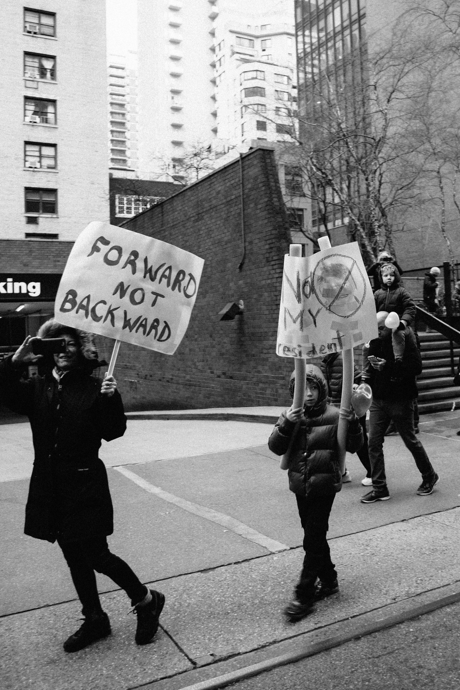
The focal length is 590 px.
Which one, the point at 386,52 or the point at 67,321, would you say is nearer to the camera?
the point at 67,321

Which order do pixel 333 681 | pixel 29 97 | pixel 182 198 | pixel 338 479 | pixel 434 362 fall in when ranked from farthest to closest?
pixel 29 97 → pixel 182 198 → pixel 434 362 → pixel 338 479 → pixel 333 681

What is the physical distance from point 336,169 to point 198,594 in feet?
45.0

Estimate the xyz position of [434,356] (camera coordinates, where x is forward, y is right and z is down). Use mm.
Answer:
(11070, 3858, 221)

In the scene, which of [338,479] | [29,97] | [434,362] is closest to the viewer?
[338,479]

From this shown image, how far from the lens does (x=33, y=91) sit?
34.9m

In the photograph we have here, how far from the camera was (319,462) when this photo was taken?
3.38 metres

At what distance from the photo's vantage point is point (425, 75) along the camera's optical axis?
15695 millimetres

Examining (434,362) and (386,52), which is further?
(386,52)

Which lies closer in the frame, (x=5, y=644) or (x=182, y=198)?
(x=5, y=644)

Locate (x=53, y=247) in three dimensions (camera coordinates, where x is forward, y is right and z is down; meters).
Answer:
(20.77, -6.27, -3.45)

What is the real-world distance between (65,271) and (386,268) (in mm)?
3850

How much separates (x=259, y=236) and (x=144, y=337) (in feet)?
27.7

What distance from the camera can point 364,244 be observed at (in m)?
15.9

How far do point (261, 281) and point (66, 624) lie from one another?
8.62 metres

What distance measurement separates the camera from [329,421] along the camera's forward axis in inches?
136

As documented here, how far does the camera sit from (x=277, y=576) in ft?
12.7

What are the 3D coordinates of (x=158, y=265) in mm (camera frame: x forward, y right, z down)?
(3363, -413, -456)

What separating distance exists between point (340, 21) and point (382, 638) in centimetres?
2693

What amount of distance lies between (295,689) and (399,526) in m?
2.34

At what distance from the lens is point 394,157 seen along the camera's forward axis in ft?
49.4

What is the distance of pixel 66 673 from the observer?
9.38ft

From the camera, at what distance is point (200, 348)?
13.5m
